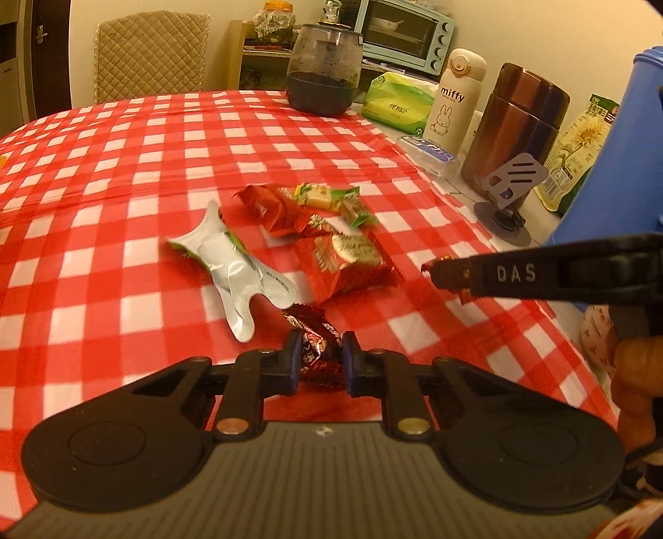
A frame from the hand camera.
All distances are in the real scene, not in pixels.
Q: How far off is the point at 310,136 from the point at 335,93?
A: 12.5 cm
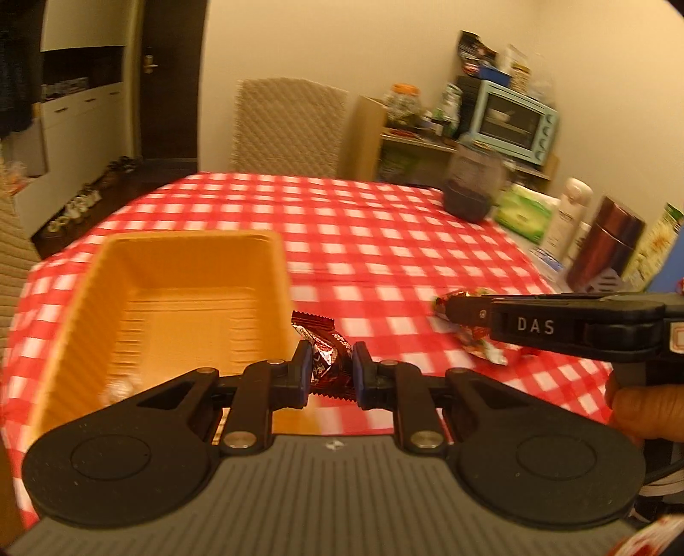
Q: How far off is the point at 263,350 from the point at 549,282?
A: 52.2 cm
